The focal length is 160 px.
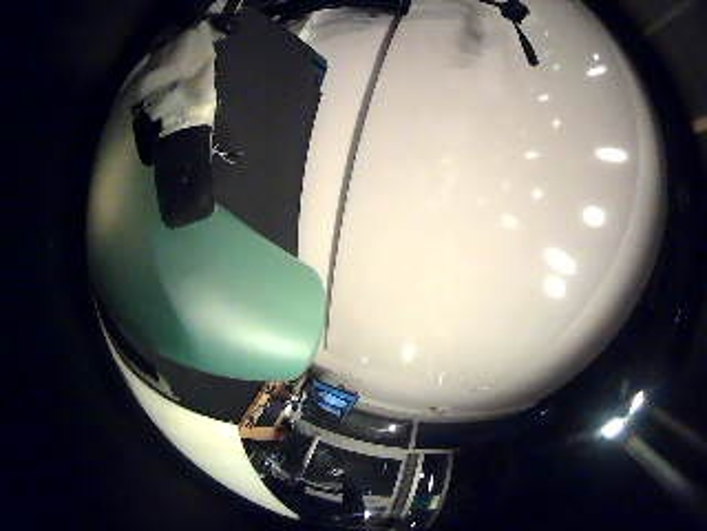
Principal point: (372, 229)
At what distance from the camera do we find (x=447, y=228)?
0.53m

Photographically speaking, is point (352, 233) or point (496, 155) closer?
point (496, 155)

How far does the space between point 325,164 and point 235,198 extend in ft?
1.07

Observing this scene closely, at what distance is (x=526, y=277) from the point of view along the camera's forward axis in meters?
0.51

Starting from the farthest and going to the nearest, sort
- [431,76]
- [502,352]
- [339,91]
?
[502,352] → [339,91] → [431,76]

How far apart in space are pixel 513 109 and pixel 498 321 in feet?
2.62

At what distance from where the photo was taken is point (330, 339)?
76.6 centimetres

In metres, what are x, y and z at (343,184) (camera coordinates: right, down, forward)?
(-0.148, -0.141, 0.552)

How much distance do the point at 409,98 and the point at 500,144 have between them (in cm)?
31.4

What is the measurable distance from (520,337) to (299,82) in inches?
50.62

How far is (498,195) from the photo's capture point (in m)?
0.47

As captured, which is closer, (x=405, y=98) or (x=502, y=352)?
(x=405, y=98)

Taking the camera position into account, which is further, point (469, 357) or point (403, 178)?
point (469, 357)

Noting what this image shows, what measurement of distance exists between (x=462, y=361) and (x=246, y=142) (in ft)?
3.81

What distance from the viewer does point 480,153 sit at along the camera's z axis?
444mm

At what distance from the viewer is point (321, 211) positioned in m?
0.58

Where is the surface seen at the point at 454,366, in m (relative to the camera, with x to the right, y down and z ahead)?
(0.348, 0.728, 0.665)

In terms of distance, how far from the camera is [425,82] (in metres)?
0.41

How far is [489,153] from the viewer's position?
437 mm

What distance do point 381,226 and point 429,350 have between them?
2.078 feet

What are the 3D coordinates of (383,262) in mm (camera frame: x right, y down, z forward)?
(-13, 131, 599)

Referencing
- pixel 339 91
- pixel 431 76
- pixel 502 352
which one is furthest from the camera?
pixel 502 352

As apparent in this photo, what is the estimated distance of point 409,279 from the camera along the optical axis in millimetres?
592
